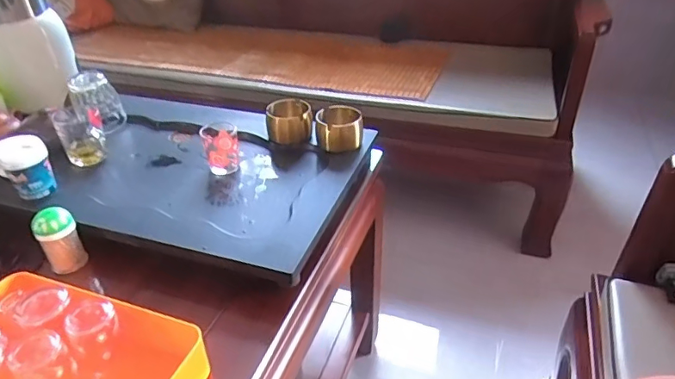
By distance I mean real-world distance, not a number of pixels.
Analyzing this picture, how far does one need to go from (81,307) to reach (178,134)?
428 mm

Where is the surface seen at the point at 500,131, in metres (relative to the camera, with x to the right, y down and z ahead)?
(0.416, -0.148, 1.263)

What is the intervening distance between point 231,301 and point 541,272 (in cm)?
100.8

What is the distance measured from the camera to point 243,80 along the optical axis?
4.913 feet

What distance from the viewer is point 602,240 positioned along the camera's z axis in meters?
1.346

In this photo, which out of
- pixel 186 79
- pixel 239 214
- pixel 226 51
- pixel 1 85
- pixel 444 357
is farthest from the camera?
pixel 226 51

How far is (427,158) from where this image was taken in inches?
53.86

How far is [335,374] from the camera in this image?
0.980 metres

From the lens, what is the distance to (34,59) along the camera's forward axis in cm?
91.7

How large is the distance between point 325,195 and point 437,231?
2.632 ft

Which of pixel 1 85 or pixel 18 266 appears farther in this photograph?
pixel 1 85

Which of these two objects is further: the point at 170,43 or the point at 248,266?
the point at 170,43

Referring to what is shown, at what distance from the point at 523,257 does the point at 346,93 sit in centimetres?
68.2

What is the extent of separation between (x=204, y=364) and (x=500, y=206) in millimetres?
1078

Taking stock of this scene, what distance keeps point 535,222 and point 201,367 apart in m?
1.089

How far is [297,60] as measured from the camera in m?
1.615

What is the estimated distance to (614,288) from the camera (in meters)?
0.769

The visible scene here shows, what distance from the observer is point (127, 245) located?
66.6 centimetres

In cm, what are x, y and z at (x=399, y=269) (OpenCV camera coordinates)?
(18.0, 22.9, 142.7)

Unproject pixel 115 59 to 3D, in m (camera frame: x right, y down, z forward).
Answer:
(-0.738, -0.431, 1.650)

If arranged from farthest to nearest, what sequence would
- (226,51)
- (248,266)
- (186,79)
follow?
(226,51) → (186,79) → (248,266)

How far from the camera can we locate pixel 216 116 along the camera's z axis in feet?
3.080

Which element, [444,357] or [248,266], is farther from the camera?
[444,357]
